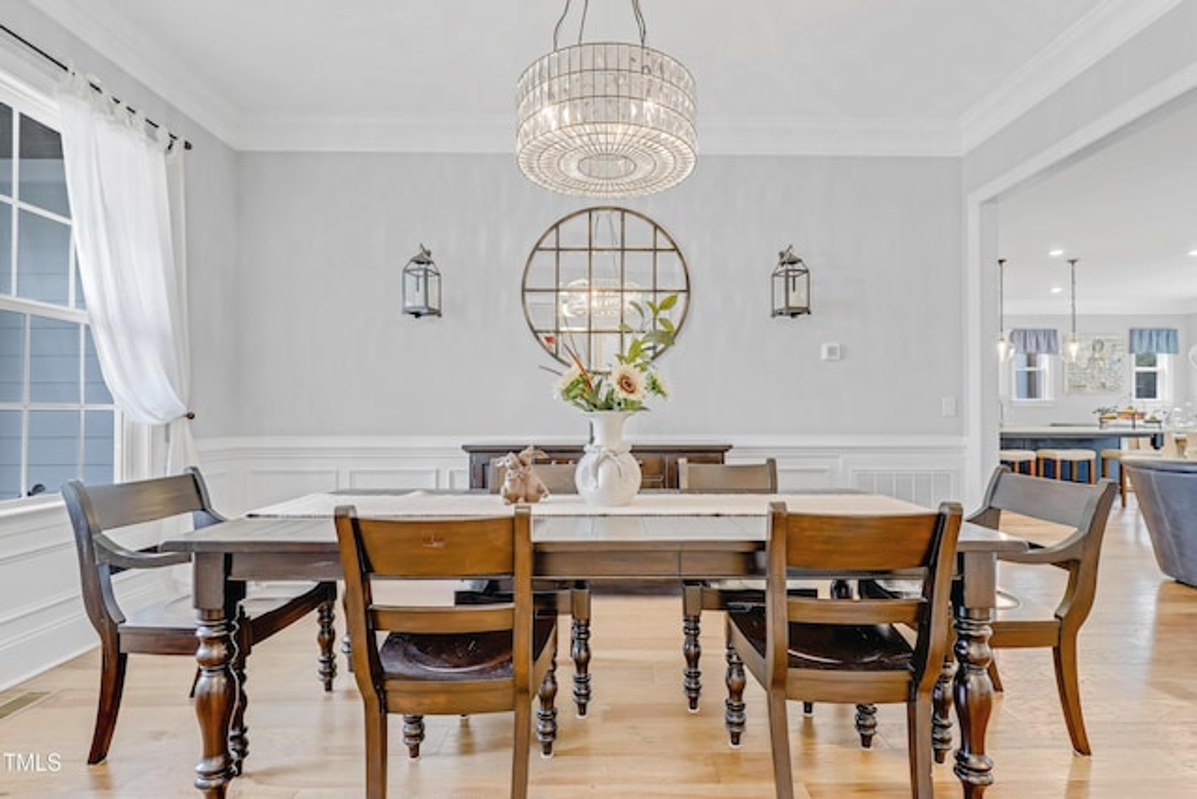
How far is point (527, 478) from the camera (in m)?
2.174
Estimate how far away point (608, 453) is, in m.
2.180
